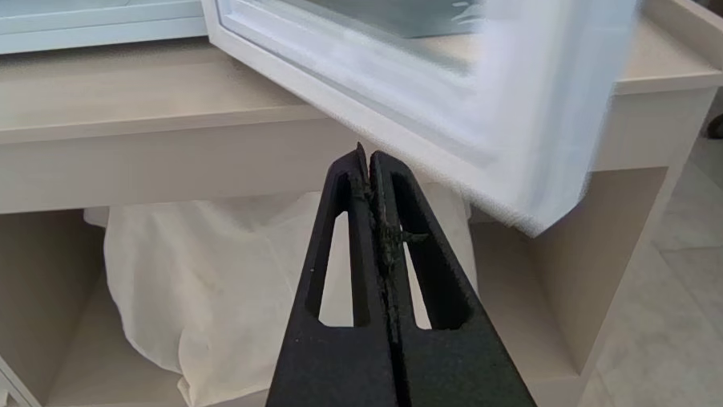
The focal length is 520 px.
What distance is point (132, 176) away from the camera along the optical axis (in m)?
0.489

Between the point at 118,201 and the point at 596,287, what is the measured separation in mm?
601

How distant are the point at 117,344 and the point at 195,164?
50.9 centimetres

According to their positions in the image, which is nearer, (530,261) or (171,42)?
(171,42)

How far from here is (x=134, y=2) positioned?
20.63 inches

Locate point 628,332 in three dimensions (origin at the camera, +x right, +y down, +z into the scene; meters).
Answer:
(0.629, 0.304, 1.281)

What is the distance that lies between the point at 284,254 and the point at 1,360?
41.5 cm

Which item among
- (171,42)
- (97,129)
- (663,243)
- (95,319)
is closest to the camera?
(97,129)

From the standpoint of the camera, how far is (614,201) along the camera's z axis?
2.130ft

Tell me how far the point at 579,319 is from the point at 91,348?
2.504 feet

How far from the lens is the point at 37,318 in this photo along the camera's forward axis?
0.761m

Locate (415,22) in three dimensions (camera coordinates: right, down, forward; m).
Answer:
(0.053, -0.180, 0.523)

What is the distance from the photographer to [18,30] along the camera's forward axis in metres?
0.519

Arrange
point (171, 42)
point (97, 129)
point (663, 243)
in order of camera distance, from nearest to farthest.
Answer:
point (97, 129)
point (171, 42)
point (663, 243)

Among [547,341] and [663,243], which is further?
[663,243]

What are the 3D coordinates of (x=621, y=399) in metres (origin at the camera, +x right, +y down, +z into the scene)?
(0.560, 0.422, 1.172)

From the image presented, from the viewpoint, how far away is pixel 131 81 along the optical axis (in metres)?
0.494

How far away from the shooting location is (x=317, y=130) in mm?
468

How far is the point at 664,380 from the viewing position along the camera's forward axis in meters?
1.207

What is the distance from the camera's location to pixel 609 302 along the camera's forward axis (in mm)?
682

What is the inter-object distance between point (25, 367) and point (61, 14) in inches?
20.11

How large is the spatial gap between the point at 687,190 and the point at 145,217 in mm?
1604

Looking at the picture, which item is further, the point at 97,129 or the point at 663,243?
the point at 663,243
